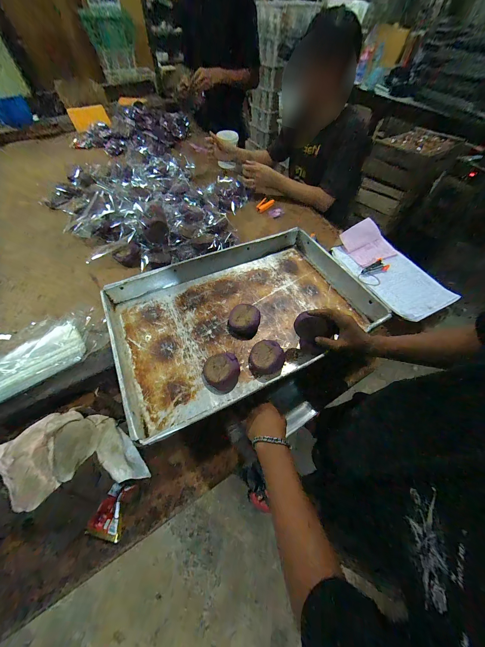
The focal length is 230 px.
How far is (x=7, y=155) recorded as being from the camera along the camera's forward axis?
1246 mm

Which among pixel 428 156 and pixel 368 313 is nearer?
pixel 368 313

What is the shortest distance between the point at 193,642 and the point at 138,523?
2.913 feet

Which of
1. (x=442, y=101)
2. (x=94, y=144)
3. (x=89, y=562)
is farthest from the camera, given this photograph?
(x=442, y=101)

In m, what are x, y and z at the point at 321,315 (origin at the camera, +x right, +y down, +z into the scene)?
(0.165, -0.018, 0.484)

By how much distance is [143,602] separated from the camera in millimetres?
870

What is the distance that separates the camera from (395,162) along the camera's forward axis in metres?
1.589

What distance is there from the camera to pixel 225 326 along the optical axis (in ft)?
1.965

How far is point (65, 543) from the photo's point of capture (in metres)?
0.388

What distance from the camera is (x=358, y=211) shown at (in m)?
1.833

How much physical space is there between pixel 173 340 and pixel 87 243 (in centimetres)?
54.0

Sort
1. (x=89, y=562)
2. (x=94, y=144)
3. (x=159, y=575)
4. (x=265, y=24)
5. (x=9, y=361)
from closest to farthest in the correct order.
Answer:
(x=89, y=562), (x=9, y=361), (x=159, y=575), (x=94, y=144), (x=265, y=24)

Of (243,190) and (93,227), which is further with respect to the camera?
(243,190)

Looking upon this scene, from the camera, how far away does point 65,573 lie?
37.1cm

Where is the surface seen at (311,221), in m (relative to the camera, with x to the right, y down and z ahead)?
(0.287, -0.424, 0.966)

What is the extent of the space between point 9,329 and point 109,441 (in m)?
0.494

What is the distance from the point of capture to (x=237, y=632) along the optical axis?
84.6 centimetres

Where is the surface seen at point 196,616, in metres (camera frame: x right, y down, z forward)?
(-0.171, 1.093, 0.866)

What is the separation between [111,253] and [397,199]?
194.2cm

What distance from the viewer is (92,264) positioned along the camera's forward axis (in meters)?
0.768

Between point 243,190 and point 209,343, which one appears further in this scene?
point 243,190

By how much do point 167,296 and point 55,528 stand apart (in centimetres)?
50.9

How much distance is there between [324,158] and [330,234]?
0.738 metres
